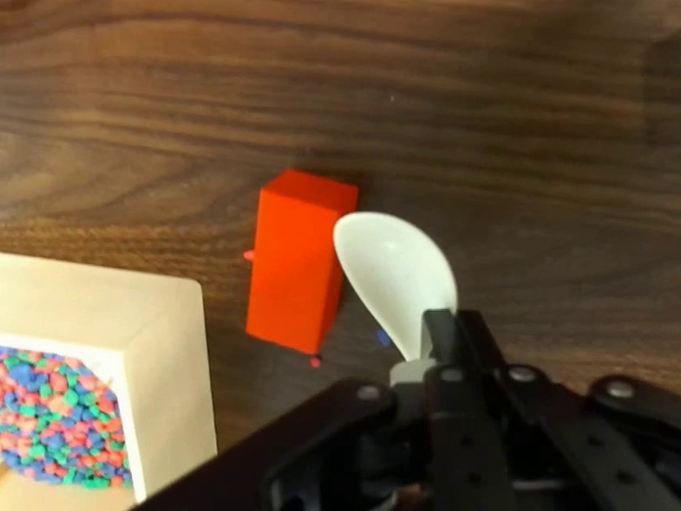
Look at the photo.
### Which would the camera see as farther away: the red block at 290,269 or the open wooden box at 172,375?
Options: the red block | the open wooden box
the open wooden box

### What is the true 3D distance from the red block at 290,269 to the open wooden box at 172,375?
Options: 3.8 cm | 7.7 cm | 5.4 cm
7.7 cm

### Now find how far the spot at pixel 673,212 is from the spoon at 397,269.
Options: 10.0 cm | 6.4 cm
10.0 cm

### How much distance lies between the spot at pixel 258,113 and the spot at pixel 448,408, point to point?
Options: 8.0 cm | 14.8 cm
14.8 cm

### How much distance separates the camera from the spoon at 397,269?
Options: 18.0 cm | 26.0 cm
18.0 cm

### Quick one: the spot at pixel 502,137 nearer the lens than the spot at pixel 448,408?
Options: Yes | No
No

